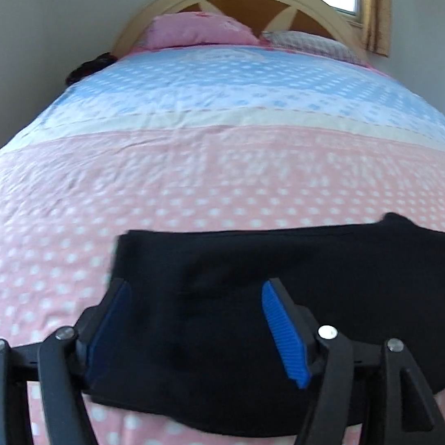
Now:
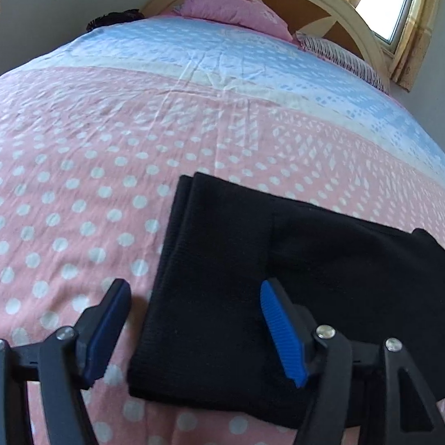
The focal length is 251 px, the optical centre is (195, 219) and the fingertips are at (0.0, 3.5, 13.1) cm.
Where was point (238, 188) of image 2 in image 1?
[159, 237]
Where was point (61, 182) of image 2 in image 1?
[41, 256]
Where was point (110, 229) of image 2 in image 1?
[77, 286]
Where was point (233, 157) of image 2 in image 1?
[175, 200]
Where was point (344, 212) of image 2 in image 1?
[291, 223]
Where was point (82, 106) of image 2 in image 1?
[53, 183]
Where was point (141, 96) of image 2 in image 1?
[101, 160]
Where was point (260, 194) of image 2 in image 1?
[180, 236]
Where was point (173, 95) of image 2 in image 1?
[128, 151]
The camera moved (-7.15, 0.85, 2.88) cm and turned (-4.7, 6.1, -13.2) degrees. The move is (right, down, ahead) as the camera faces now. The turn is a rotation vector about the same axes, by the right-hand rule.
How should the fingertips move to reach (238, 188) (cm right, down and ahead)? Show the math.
Same point in image 1: (159, 237)
Lens distortion: small
With the camera's turn undone = (159, 237) rotated by (4.7, -6.1, 13.2) degrees = (131, 205)
Disparity in x = 131 − 238 = -107 px
Pixels from centre = 131 − 195 = -64 px
Depth = (focal length × move right − pixels from centre × move ahead) ÷ disparity = (251 × (-7.15) − (-64) × 2.88) ÷ (-107) = (-1794.65 − (-184.32)) ÷ (-107) = -1610.33 ÷ (-107) = 15.0 cm
Right of the camera = (x − centre x) × depth ÷ focal length = (238 − 195) × 15.0 ÷ 251 = 2.6 cm
Down from the camera = (y − centre y) × depth ÷ focal length = (188 − 219) × 15.0 ÷ 251 = -1.9 cm
From the fingertips = (right, down, depth) − fingertips = (2.6, -1.9, 15.0) − (0.0, 3.5, 13.1) = (2.6, -5.4, 1.9) cm
Between the fingers? no
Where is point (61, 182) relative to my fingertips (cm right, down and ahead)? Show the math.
Same point in image 1: (41, 256)
Lens distortion: too large to triangulate
Estimated depth ≈ 15.5 cm
Right of the camera ≈ -9.3 cm
Down from the camera ≈ -2.6 cm
From the fingertips = (right, down, depth) − fingertips = (-9.3, -2.6, 15.5) − (0.0, 3.5, 13.1) = (-9.3, -6.1, 2.4) cm
Between the fingers? no
